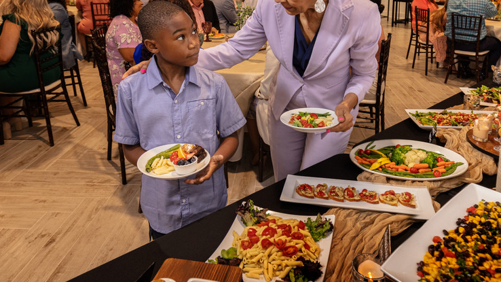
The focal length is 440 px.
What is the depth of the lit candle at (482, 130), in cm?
178.4
